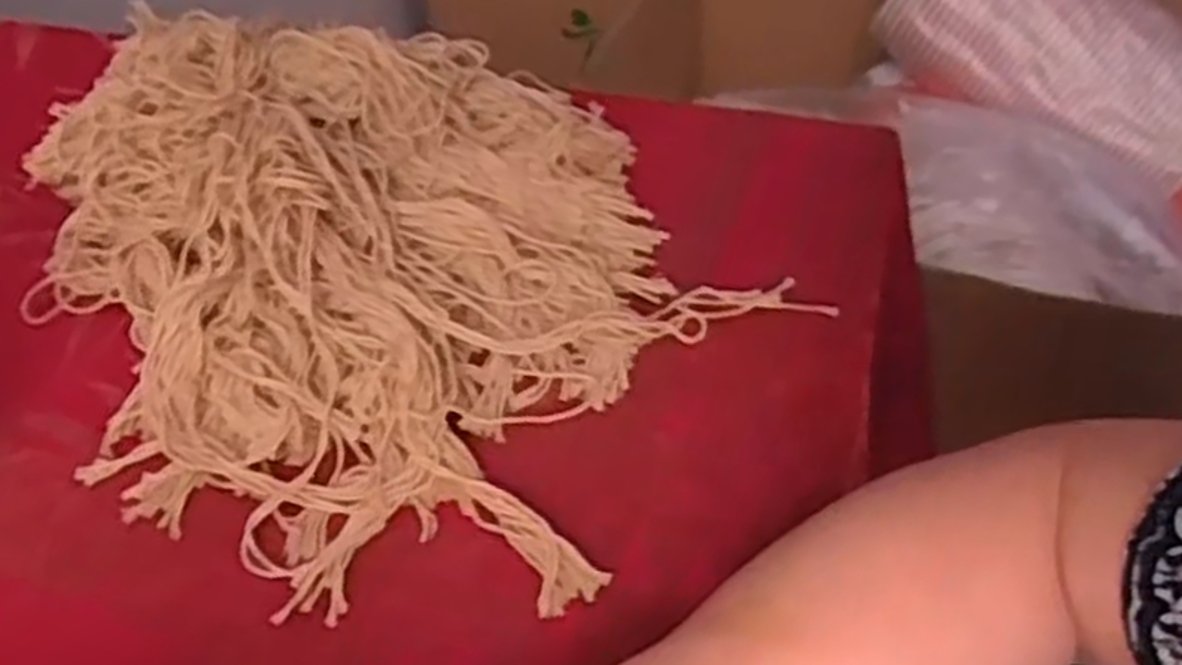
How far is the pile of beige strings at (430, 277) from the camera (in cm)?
49.0
